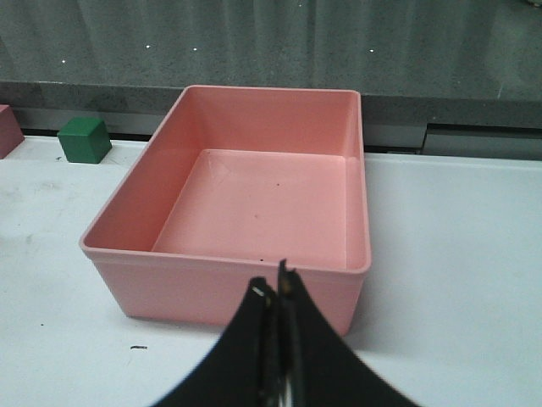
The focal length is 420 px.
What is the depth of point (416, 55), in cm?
65.8
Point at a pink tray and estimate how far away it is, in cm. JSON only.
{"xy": [229, 287], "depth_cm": 35.3}
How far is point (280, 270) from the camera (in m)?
0.209
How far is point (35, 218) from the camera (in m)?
0.533
